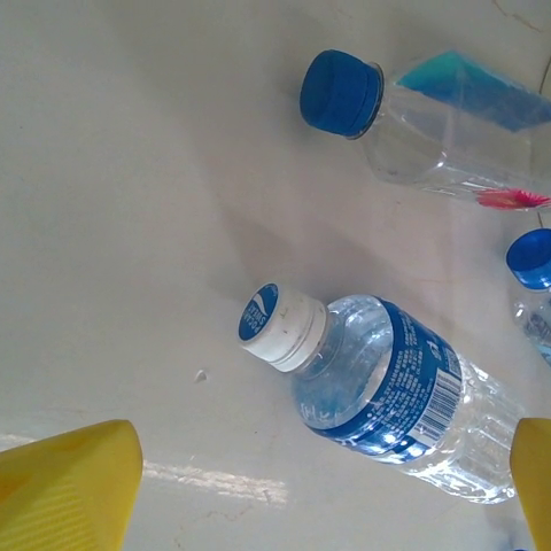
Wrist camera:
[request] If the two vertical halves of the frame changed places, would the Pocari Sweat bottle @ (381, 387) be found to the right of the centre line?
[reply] No.
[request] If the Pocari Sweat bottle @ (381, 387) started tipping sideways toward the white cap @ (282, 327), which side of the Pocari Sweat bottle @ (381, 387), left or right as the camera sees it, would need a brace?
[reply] Left.
